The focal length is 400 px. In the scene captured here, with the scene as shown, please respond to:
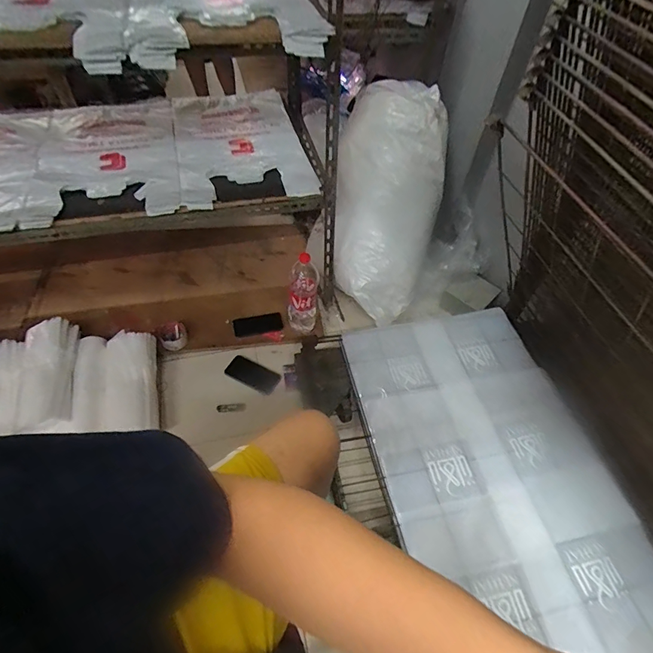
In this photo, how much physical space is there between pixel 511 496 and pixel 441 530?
186 millimetres

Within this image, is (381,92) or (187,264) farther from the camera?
(187,264)

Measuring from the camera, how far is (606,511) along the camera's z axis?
857 mm

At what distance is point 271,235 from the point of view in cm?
157.8

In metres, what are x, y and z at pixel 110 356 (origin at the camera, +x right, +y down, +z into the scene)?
(-0.596, 0.083, 1.109)

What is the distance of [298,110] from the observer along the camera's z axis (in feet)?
4.320

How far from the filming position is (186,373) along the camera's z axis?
121.3cm

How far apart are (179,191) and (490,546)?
1076 millimetres

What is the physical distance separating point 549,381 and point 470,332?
0.785 feet

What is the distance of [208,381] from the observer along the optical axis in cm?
121.6

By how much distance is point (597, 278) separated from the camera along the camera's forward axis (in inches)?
30.64

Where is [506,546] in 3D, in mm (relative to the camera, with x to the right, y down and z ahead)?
(357, 437, 796)

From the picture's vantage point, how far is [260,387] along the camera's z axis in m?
1.234

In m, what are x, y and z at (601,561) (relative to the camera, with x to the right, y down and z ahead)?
(0.549, 0.469, 0.799)

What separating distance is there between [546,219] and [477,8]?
81.1 centimetres

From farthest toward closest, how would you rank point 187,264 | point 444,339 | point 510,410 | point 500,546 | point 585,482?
1. point 187,264
2. point 444,339
3. point 510,410
4. point 585,482
5. point 500,546

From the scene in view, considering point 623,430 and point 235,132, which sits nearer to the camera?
point 623,430

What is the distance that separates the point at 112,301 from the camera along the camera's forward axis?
130.5 centimetres

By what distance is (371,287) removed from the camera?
126.9 cm

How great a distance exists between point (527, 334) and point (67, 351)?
1.293 metres

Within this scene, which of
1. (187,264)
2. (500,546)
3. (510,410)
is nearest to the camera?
(500,546)

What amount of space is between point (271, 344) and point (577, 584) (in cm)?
95.9

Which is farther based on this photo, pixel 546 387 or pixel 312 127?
pixel 312 127
